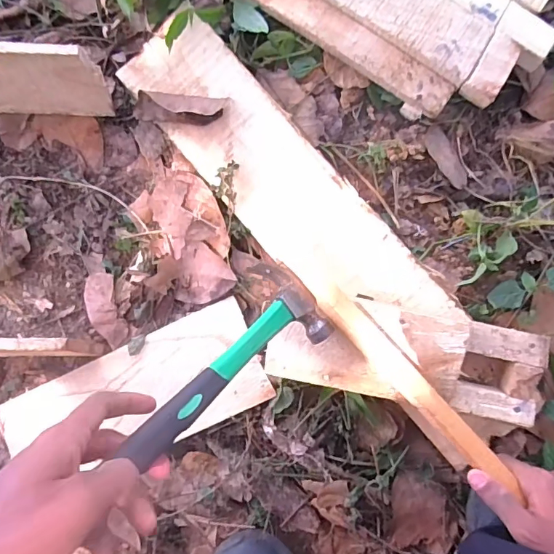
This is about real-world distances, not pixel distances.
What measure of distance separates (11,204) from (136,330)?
0.22 meters

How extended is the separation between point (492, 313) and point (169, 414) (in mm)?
353

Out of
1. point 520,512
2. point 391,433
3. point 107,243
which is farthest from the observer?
point 107,243

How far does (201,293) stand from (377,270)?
7.83 inches

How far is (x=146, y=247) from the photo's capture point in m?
0.54

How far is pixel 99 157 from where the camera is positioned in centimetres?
57.0

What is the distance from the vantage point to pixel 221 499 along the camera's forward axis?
1.673 ft

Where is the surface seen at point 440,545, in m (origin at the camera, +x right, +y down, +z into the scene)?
(0.174, 0.285, 0.493)

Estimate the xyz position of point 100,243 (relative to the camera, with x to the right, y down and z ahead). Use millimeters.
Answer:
(-212, -41, 560)

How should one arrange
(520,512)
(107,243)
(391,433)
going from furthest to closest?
(107,243) → (391,433) → (520,512)

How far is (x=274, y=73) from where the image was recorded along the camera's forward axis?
0.54m

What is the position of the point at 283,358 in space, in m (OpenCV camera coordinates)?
(0.006, 0.079, 0.451)

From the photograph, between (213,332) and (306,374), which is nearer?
(306,374)

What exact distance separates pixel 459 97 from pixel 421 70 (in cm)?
5.7

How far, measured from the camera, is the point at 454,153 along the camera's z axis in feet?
1.73

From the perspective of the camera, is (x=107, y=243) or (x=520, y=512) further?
(x=107, y=243)

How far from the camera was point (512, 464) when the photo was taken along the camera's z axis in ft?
1.38

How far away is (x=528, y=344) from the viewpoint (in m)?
0.44

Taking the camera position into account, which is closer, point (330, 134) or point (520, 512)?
point (520, 512)

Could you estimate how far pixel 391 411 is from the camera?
1.645ft

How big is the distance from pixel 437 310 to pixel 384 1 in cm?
33.7

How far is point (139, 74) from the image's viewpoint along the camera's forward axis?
1.800ft

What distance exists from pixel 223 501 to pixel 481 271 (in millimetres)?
372
